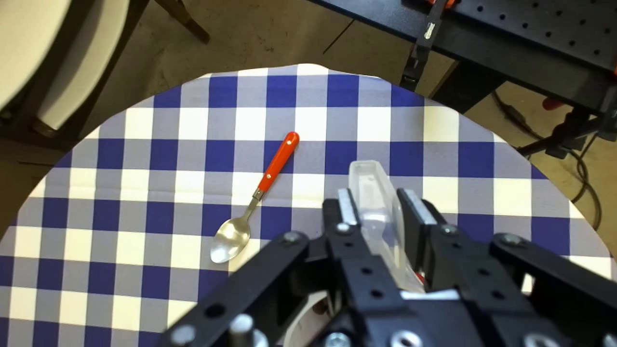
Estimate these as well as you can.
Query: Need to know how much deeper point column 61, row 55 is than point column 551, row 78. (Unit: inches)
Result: 19.4 inches
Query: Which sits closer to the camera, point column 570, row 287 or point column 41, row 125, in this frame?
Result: point column 570, row 287
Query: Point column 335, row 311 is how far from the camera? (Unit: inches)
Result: 4.7 inches
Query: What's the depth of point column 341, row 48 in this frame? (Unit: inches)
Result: 50.1 inches
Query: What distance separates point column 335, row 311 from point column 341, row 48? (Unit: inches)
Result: 49.7 inches
